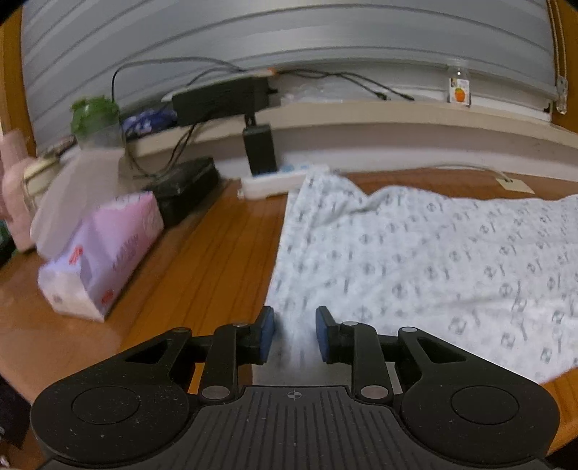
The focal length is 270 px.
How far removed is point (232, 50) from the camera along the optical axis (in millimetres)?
371

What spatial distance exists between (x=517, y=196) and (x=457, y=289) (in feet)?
0.96

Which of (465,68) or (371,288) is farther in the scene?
(465,68)

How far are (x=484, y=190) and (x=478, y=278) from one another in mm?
246

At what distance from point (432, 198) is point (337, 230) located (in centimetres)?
12.2

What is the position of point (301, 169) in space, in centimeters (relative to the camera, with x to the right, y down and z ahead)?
(0.9, -10.0, 36.1)

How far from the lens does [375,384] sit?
6.1 cm

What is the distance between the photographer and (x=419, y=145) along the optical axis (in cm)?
38.6

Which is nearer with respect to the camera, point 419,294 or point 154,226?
point 419,294

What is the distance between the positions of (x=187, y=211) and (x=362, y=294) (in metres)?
0.26

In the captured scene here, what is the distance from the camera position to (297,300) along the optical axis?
0.17 meters

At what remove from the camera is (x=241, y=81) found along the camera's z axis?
12.62 inches

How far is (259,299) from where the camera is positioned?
0.21 m

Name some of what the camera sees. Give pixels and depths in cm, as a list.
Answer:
- patterned cloth (426, 268): 18.1 cm
- pink tissue pack (105, 253): 20.6 cm
- wooden table (202, 260): 25.8 cm

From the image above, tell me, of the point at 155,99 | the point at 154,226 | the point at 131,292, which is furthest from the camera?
the point at 155,99

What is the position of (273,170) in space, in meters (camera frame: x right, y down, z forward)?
(-0.030, -0.098, 0.356)

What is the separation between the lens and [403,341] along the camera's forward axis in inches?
3.46

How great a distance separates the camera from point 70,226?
0.642 feet
